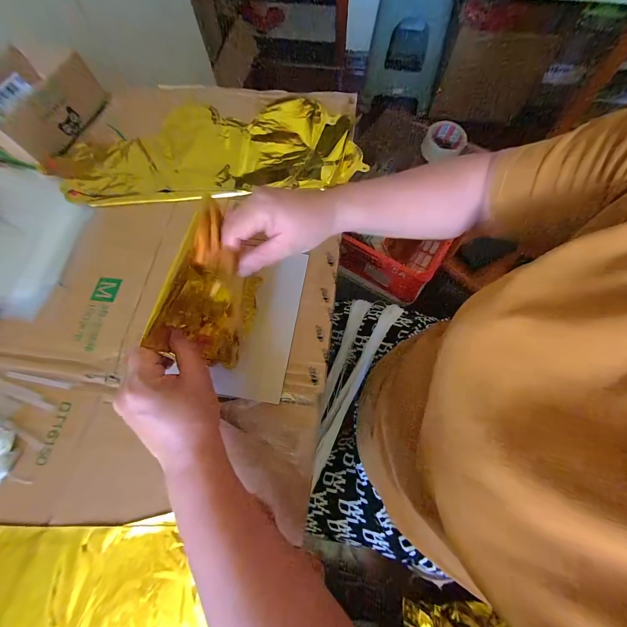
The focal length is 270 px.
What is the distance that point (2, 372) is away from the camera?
13.06 inches

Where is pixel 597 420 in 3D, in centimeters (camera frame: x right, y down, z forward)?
(14.3, 5.4, 13.8)

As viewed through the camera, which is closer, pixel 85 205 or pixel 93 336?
pixel 93 336

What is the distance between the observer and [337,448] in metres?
0.49

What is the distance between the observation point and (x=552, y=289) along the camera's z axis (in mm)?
173

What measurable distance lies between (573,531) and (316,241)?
255 mm

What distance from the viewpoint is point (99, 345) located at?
0.34 metres

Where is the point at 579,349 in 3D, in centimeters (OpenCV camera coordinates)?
(14.7, 2.0, 15.1)

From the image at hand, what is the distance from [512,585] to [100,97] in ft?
2.48

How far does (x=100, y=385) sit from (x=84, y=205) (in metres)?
0.28

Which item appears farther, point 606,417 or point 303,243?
point 303,243

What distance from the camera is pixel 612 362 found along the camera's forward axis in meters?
0.14

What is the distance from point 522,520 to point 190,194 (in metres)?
0.48

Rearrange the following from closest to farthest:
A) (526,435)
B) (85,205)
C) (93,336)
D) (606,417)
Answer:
1. (606,417)
2. (526,435)
3. (93,336)
4. (85,205)

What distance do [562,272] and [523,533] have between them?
15.0 cm

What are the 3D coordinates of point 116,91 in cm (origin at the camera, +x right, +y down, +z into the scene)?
(-34.0, -38.2, 47.2)

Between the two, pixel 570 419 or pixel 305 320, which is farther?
pixel 305 320

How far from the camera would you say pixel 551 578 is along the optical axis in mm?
128

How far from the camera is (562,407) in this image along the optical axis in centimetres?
15.0

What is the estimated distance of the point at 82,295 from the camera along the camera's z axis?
14.23 inches

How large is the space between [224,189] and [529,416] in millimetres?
422

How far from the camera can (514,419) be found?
165 millimetres

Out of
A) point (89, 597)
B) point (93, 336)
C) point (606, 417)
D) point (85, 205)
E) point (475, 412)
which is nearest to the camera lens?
point (606, 417)
